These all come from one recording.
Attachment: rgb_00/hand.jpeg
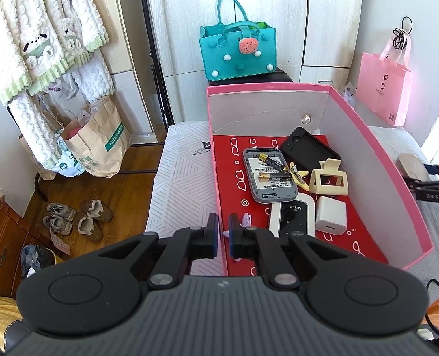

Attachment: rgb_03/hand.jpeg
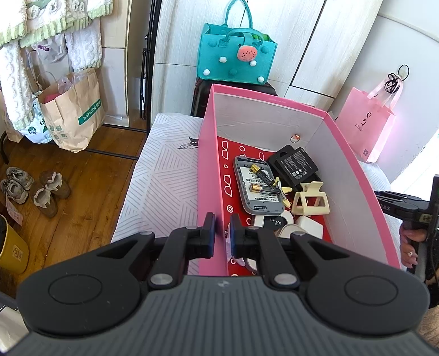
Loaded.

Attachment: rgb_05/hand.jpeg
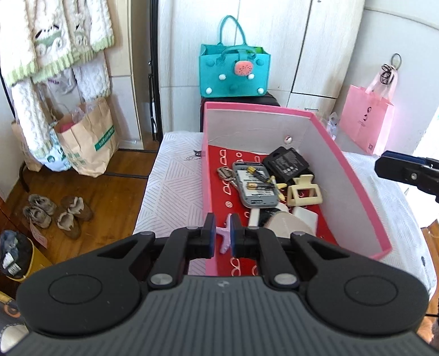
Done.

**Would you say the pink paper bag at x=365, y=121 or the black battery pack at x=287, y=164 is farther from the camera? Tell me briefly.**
The pink paper bag sits farther back.

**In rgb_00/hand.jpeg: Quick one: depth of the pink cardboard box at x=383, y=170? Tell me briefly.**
I'd say 19.9 centimetres.

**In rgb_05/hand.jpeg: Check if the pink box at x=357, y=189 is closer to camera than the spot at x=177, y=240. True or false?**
false

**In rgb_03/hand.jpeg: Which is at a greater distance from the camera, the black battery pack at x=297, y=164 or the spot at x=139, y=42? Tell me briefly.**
The spot at x=139, y=42, it's more distant.

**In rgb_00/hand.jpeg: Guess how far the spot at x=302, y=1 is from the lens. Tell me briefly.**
Close to 66.2 centimetres.

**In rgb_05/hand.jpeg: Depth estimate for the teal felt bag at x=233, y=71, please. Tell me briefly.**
Roughly 78.5 centimetres.

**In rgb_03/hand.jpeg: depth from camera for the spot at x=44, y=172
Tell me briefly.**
Roughly 86.0 centimetres from the viewpoint.

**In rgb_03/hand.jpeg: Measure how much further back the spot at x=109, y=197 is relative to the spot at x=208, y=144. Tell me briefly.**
I'd say 72.0 centimetres.

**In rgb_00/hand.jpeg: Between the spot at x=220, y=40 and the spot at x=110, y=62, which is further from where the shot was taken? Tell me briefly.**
The spot at x=110, y=62 lies farther out.

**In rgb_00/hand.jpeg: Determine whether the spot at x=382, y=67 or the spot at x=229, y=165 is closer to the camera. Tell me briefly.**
The spot at x=229, y=165 is closer.

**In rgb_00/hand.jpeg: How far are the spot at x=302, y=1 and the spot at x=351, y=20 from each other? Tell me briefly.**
That's roughly 32.7 centimetres.

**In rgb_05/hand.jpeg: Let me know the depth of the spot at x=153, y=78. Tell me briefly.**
101.3 centimetres, roughly.

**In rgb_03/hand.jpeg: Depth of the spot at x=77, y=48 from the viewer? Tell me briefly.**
The depth is 68.7 centimetres.

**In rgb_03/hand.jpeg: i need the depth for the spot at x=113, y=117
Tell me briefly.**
That's 117.3 centimetres.

